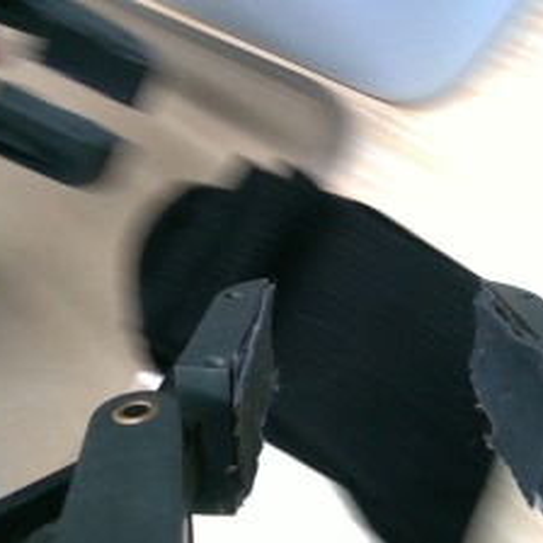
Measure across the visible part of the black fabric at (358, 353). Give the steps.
Actual span ~ 15.5 cm
Endpoints: (171, 207), (490, 456)
Apparent span = sqrt((490 - 171)**2 + (456 - 207)**2) = 405 px
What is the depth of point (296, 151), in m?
0.231
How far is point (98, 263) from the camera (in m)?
0.242
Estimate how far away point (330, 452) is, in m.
0.178
